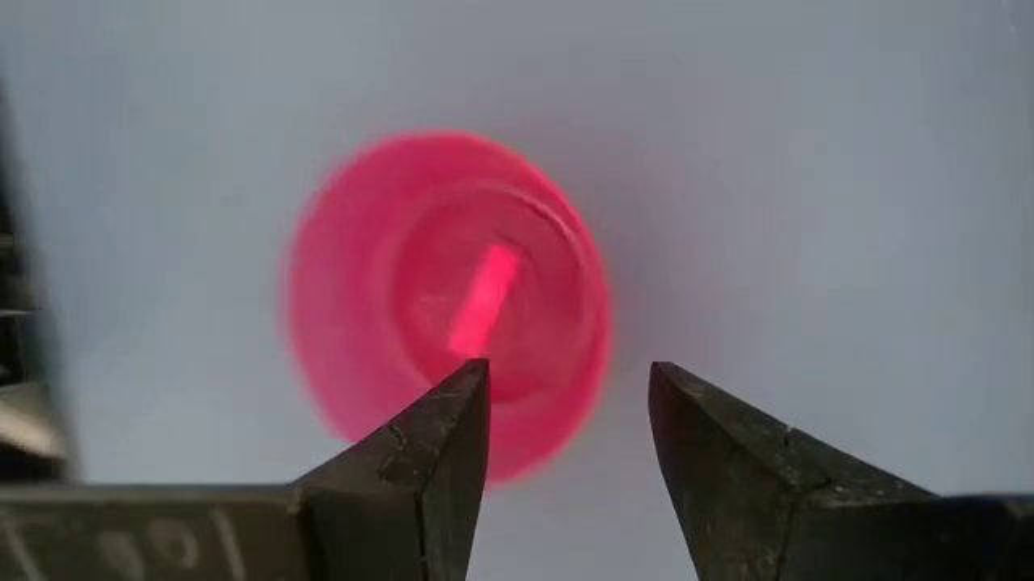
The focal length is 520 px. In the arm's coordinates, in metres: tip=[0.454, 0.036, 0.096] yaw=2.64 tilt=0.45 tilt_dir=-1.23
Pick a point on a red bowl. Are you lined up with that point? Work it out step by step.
Red bowl: pixel (446, 267)
Where the gripper would land: (627, 329)
Offset right in the image ≈ -0.069 m
Offset up in the image ≈ 0.022 m
Image right, in the arm's axes = (cos(yaw), sin(yaw)) = (cos(2.64), sin(2.64)) = (-0.877, 0.481)
Image up, in the arm's axes = (-sin(yaw), cos(yaw)) = (-0.481, -0.877)
Move = offset right × image right + offset up × image up = -0.069 × (-0.877, 0.481) + 0.022 × (-0.481, -0.877) = (0.050, -0.052) m
Target = tip + move = (0.454, 0.036) + (0.050, -0.052) = (0.504, -0.016) m
Distance to move = √(0.050² + (-0.052)²) = 0.072 m
Lined up (within 0.02 m)? 0.072 ≥ 0.02, so no
